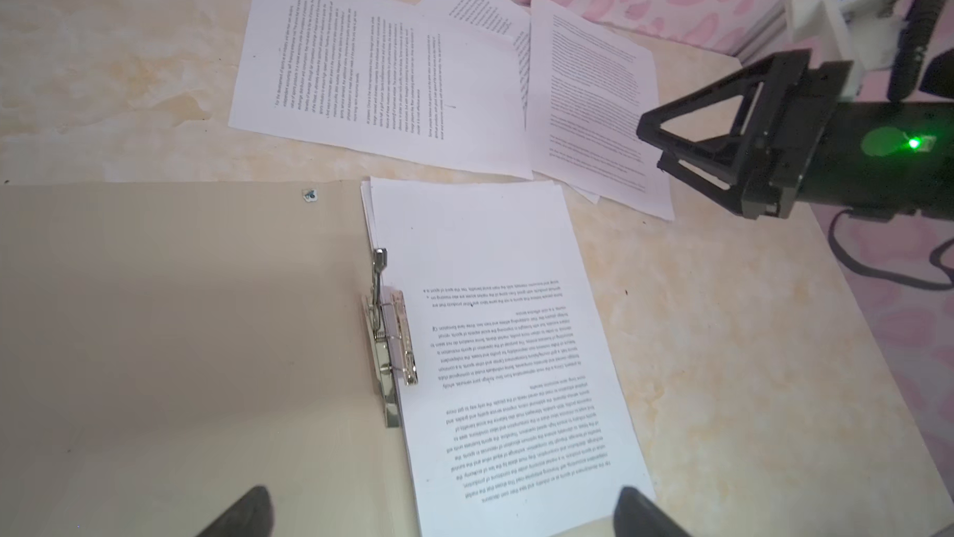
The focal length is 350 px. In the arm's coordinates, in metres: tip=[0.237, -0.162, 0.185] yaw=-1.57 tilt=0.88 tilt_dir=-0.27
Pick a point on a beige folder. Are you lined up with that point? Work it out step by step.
Beige folder: pixel (141, 347)
Where the gripper would land if it went straight down: (364, 475)
Gap right in the image ≈ -0.152 m
Gap up in the image ≈ 0.078 m
Image right, in the arm's axes = (cos(yaw), sin(yaw)) = (cos(-1.57), sin(-1.57)) = (0.001, -1.000)
Image up, in the arm's axes = (-sin(yaw), cos(yaw)) = (1.000, 0.001)
Move = gap right * image right + gap up * image up = -0.152 * (0.001, -1.000) + 0.078 * (1.000, 0.001) = (0.078, 0.152) m
Goal = tip + move = (0.237, -0.162) + (0.078, 0.152) = (0.315, -0.010) m
Length of the move = sqrt(0.078^2 + 0.152^2) = 0.171 m
Lined up (within 0.02 m)? 0.171 >= 0.02, so no
